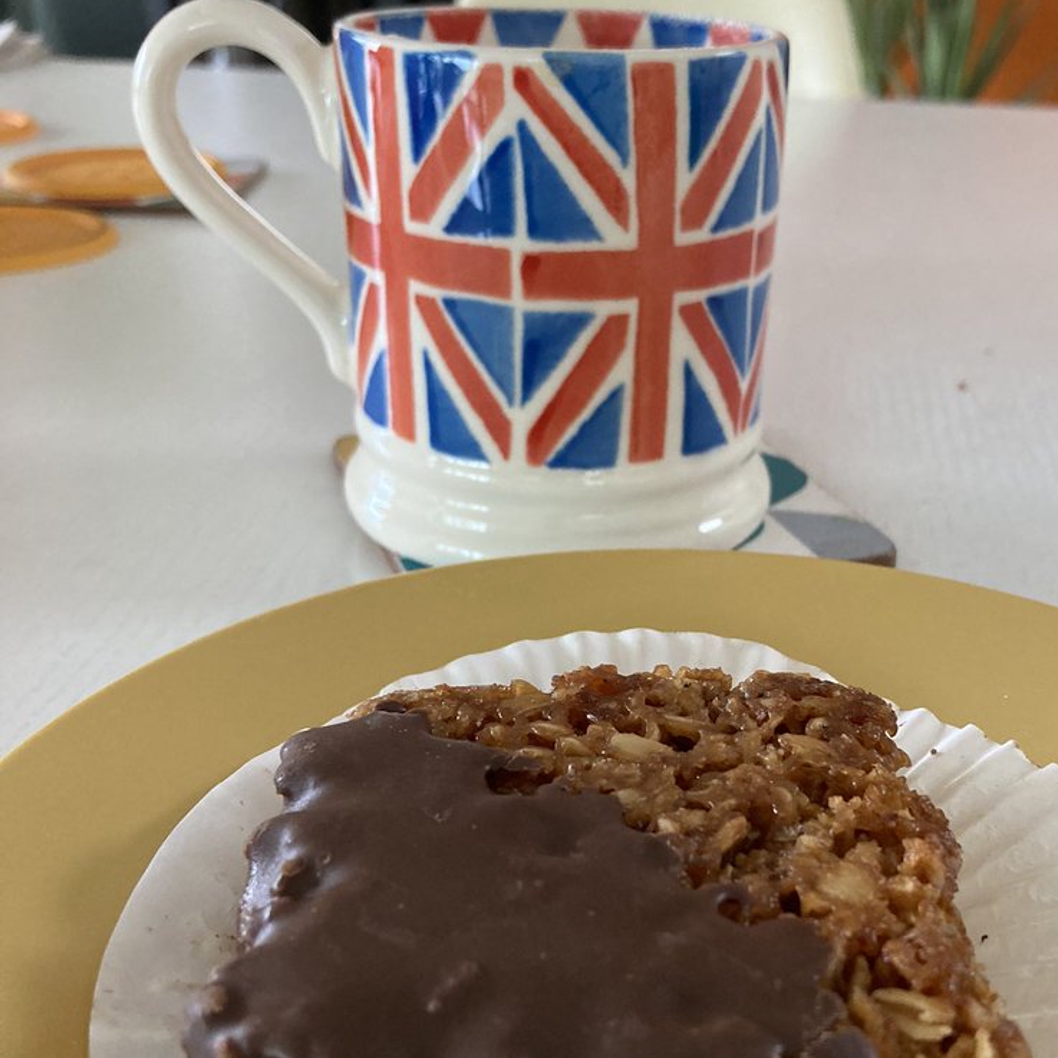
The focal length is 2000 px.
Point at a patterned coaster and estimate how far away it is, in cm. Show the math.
Position in the image: (783, 517)
Edge pixels: (338, 465), (890, 543)
Span in pixels = √((890 - 338)² + (543 - 465)²) = 557 px
True span ≈ 8.8 cm
Depth = focal length × true span / span in pixels = 2000 × 8.8 / 557 = 31.6 cm
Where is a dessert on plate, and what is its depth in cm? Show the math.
Position in the image: (596, 955)
Edge pixels: (204, 989), (968, 942)
Span in pixels = √((968 - 204)² + (989 - 942)²) = 765 px
True span ≈ 7.4 cm
Depth = focal length × true span / span in pixels = 2000 × 7.4 / 765 = 19.3 cm
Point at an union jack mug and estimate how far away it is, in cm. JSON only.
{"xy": [523, 261], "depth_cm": 26.3}
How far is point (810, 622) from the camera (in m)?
0.27
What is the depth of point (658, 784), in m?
0.22
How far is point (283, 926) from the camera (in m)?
0.19
